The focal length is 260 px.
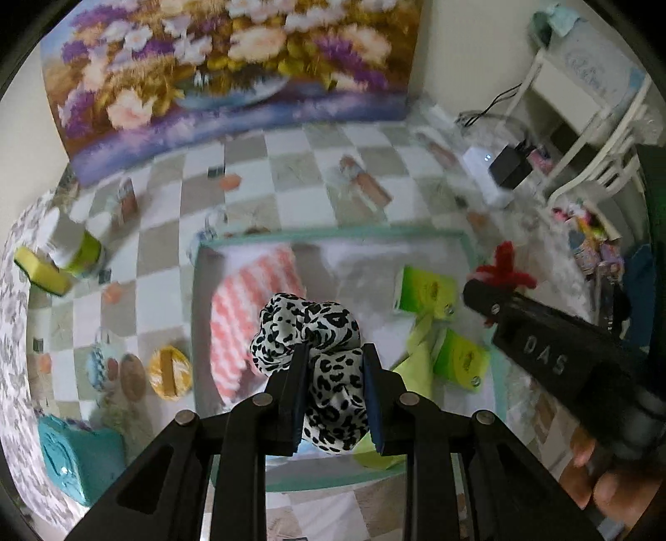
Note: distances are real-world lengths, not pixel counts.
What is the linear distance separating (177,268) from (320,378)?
0.229 meters

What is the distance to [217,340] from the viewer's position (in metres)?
0.197

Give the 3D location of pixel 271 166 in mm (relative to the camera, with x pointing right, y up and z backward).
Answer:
(-80, 159, -308)

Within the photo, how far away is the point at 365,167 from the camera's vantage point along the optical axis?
32.4 cm

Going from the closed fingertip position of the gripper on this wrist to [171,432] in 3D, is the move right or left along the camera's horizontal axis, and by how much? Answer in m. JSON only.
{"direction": "left", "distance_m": 0.048}

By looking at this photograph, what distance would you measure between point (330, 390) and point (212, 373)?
0.481ft

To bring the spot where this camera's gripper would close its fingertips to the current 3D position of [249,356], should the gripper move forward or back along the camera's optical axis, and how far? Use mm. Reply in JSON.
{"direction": "forward", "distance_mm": 49}

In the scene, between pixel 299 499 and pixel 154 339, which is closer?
pixel 299 499

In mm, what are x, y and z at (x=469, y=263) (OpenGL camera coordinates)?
(164, 27, -273)

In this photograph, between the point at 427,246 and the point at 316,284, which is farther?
the point at 427,246

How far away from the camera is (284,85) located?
0.946 ft

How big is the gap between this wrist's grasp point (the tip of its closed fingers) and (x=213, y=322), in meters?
0.122

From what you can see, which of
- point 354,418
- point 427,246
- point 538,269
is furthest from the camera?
point 538,269

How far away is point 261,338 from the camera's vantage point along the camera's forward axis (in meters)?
0.140

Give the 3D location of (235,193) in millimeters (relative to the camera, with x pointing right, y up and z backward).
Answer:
(-120, 116, -289)

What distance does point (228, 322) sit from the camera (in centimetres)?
18.7

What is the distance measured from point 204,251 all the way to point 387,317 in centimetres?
19.8

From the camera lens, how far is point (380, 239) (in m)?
0.275

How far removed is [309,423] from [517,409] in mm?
299

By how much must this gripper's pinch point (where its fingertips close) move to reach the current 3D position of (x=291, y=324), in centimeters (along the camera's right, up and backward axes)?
(-2.1, 1.4, -0.6)

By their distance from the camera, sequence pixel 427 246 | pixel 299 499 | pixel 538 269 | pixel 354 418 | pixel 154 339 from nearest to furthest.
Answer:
1. pixel 354 418
2. pixel 299 499
3. pixel 154 339
4. pixel 427 246
5. pixel 538 269

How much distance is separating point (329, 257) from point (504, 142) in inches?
21.91

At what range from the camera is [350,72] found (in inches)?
11.44

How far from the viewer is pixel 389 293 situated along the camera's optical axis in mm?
263

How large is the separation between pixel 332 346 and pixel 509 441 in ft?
0.301

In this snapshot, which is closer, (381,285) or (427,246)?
(381,285)

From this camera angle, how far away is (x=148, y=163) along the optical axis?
29.8 centimetres
